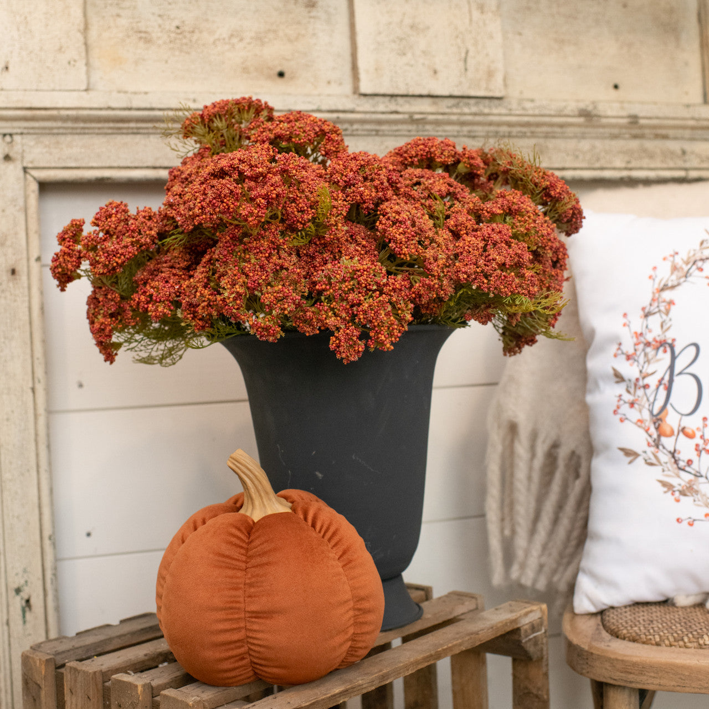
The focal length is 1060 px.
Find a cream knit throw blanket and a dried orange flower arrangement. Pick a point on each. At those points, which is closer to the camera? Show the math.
Cream knit throw blanket: pixel (541, 463), depth ≈ 128.4 cm
Dried orange flower arrangement: pixel (321, 242), depth ≈ 94.9 cm
Depths: 94.9 < 128.4
Answer: dried orange flower arrangement
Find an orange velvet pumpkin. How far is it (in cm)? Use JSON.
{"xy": [266, 589], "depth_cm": 89.1}
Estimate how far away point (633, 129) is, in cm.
145.0
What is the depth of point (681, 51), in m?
1.492
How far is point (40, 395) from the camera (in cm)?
124.1
